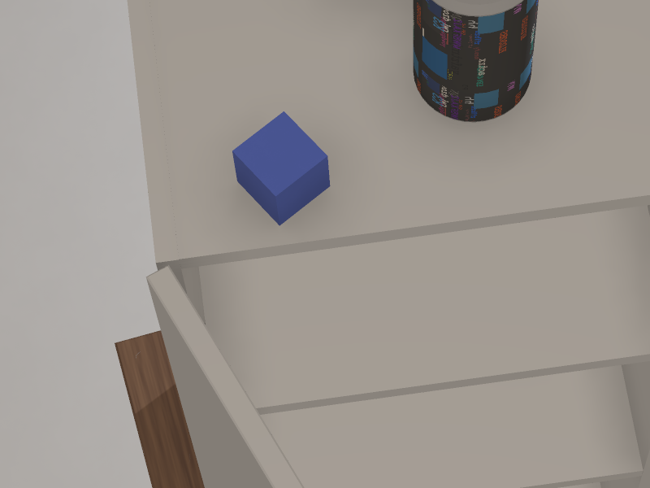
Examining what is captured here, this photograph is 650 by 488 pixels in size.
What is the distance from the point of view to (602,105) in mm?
1192

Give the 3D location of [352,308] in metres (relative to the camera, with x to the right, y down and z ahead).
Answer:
(0.018, 0.042, 1.407)

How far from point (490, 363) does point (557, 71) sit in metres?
0.255

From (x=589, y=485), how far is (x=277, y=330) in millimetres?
540

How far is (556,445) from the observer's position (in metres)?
1.614

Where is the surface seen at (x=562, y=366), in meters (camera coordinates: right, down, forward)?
(0.154, 0.079, 1.385)

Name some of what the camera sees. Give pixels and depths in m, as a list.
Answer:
- block (281, 167): 1.142 m

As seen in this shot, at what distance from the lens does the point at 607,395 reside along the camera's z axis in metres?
1.630

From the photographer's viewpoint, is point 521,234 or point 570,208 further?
point 521,234

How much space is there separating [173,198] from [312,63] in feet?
0.372

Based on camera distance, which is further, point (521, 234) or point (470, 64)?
point (521, 234)

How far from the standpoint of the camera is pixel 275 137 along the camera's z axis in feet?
3.773

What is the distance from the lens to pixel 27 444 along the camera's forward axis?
2.545 meters

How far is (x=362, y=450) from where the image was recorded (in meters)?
1.619

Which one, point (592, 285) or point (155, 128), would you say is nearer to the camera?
point (155, 128)

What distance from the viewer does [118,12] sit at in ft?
9.162

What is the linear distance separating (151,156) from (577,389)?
55.3cm

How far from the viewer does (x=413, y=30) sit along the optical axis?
115.2 cm
